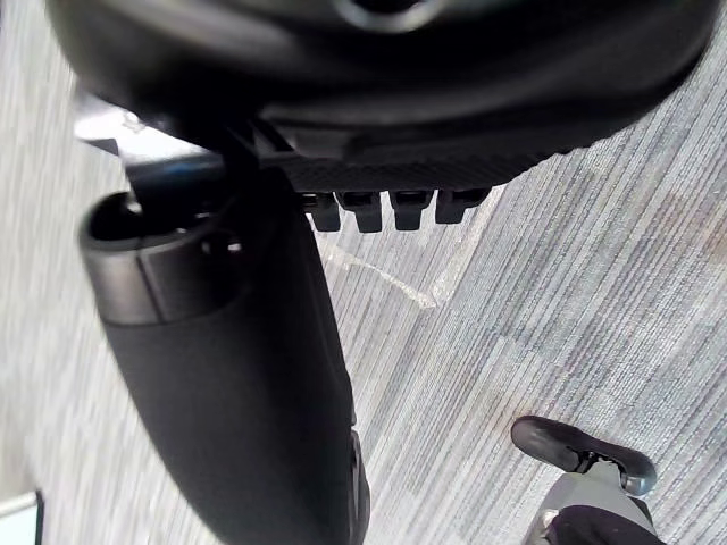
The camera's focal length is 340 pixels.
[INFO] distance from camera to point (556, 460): 0.512 meters.
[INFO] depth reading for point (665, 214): 0.486 meters.
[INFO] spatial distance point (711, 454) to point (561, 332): 0.250 meters.
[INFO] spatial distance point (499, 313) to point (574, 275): 0.133 meters.
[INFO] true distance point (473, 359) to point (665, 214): 0.367 meters.
